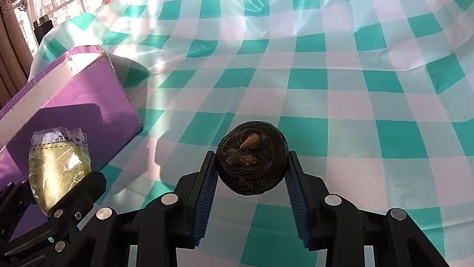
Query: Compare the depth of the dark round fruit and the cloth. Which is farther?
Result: The cloth
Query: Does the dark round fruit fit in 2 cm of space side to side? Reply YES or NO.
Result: NO
